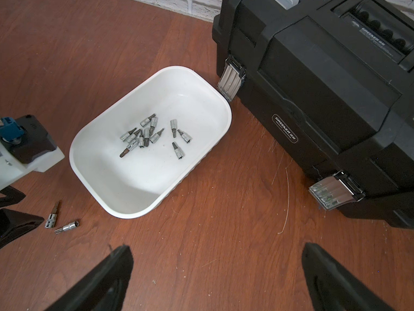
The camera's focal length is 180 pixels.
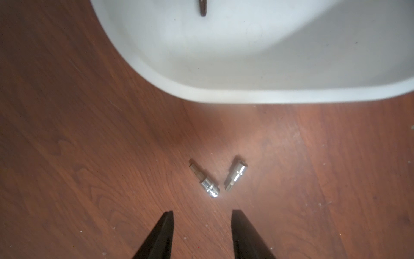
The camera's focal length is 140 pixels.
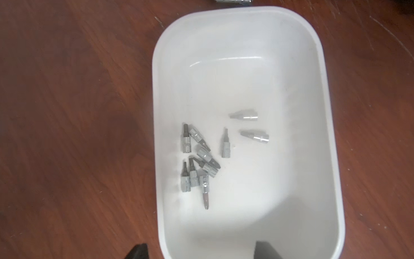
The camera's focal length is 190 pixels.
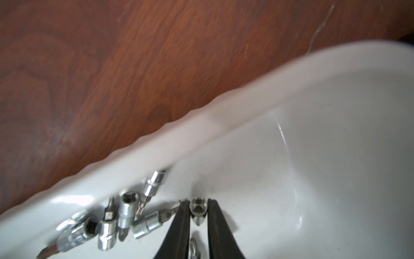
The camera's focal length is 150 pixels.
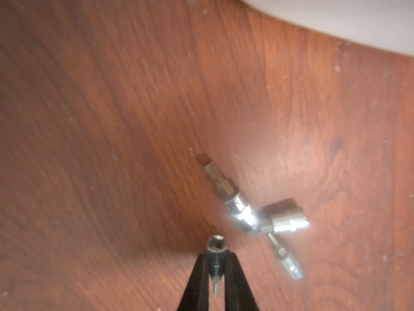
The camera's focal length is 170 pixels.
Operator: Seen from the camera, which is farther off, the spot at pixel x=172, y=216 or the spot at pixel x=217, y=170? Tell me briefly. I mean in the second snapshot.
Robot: The spot at pixel x=217, y=170.
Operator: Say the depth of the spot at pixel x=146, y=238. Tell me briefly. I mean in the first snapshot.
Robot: 30.8 centimeters or so.
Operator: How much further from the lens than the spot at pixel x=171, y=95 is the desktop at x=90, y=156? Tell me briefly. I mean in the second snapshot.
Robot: Estimated 2.2 centimeters.
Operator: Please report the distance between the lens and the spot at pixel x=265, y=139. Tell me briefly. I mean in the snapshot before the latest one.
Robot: Depth: 10.7 centimeters.
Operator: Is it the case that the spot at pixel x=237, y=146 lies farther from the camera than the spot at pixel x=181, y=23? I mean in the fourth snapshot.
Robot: Yes.
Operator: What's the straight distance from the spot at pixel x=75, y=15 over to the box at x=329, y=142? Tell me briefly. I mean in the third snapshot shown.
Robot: Best guess: 36.9 centimeters.
